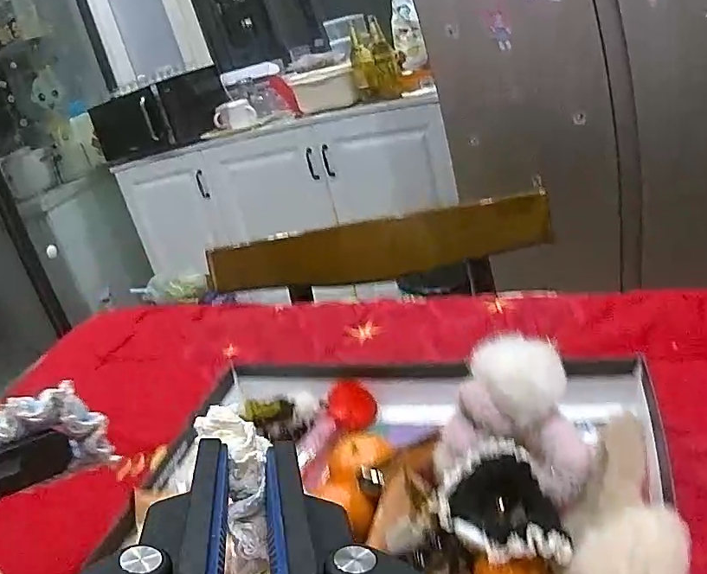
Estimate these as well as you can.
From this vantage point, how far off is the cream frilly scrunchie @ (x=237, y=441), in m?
0.123 meters
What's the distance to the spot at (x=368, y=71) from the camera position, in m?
1.598 meters
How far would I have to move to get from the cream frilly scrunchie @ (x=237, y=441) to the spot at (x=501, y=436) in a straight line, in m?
0.186 meters
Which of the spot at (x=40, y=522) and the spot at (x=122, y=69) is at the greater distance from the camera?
The spot at (x=122, y=69)
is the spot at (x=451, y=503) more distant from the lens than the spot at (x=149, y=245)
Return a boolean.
False
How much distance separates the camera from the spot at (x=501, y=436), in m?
0.269 meters
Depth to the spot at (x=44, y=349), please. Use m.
1.770 meters
